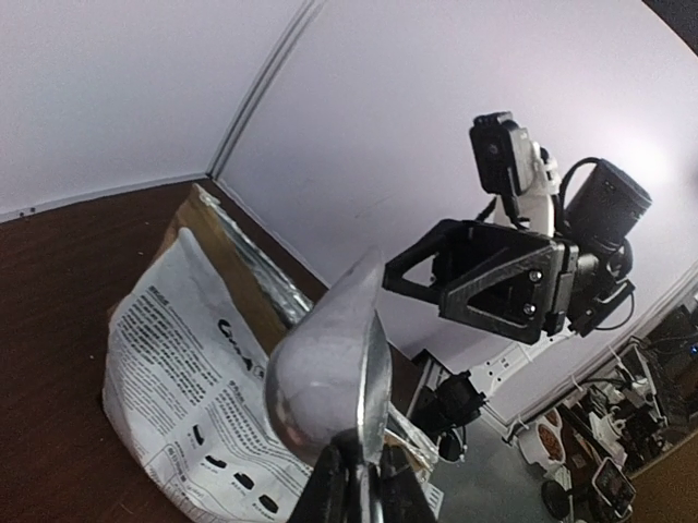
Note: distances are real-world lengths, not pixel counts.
Query: Please compute the straight-line distance between point column 149, row 333 and point column 173, row 354. Reply in plain English.
Result: About 24 mm apart.
Query: Please compute the straight-line distance between point column 468, row 467 and point column 601, row 259. Reply in plain English.
Result: About 548 mm apart.
Query: Please compute the straight-line distance between point column 109, row 211 and point column 514, row 198. Reply in plain English.
Result: About 659 mm apart.
Query: Measured from the camera, is point column 514, row 198 farther than point column 468, row 467? Reply YES or NO.
Result: NO.
Query: Which has the larger distance to the camera, point column 109, row 211 or point column 173, row 354? Reply in plain English.
Result: I'd go with point column 109, row 211.
Query: ok so point column 601, row 259 and point column 371, row 422, which one is further away from the camera in this shot
Reply in plain English.
Result: Probably point column 601, row 259.
